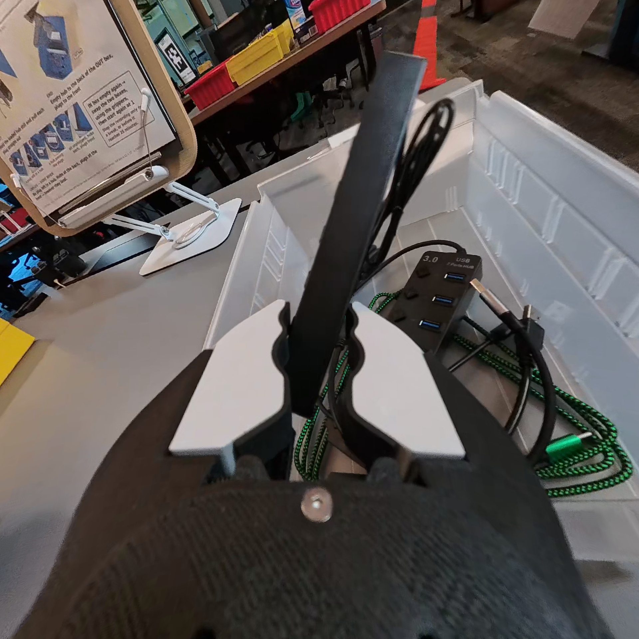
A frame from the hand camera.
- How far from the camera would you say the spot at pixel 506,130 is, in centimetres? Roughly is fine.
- About 19 centimetres.
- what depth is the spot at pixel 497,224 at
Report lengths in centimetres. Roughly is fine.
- About 22 centimetres.
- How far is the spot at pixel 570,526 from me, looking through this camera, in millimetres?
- About 98 millimetres.
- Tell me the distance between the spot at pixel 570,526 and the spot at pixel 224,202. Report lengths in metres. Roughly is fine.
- About 0.68 metres.
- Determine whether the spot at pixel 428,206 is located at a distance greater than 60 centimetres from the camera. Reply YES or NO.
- NO.
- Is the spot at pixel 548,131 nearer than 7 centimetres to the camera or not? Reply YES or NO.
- NO.
